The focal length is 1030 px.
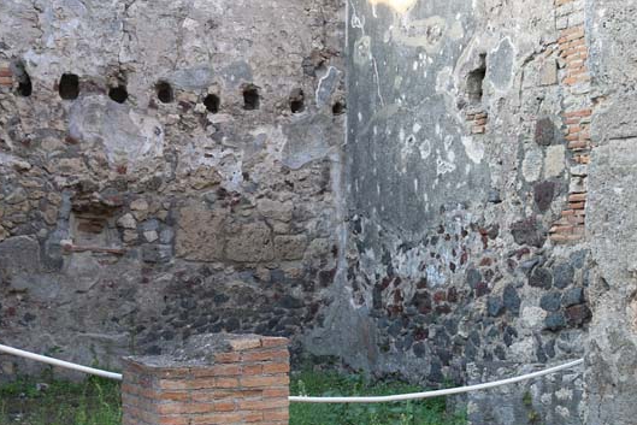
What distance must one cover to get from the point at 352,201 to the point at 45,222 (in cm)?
249

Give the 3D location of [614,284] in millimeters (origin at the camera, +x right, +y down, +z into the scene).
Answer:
(1289, 317, 4589)

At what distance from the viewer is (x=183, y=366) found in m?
3.55

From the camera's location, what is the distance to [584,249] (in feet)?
18.4

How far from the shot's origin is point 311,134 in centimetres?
863

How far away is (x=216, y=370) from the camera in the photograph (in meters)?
3.60

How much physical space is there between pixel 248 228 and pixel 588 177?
158 inches

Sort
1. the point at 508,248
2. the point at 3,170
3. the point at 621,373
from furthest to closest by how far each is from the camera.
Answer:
the point at 3,170
the point at 508,248
the point at 621,373

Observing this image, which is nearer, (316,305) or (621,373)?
(621,373)

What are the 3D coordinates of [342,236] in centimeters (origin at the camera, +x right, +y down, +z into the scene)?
(20, 20, 868)

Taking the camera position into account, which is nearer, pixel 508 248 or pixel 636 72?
pixel 636 72

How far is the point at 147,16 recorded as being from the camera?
808cm

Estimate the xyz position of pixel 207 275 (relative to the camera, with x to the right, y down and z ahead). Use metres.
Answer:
(-0.89, 0.50, 8.25)

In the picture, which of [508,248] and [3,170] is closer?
[508,248]

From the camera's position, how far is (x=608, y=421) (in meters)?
4.55

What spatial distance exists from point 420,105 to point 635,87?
2.96 meters

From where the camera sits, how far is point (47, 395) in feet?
23.1

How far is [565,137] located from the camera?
584 cm

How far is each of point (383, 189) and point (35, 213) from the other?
2644 millimetres

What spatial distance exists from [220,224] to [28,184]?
1.57 meters

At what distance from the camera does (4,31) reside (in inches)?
300

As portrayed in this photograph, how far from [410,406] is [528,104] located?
6.85ft

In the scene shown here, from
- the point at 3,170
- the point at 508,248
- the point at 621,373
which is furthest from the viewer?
the point at 3,170
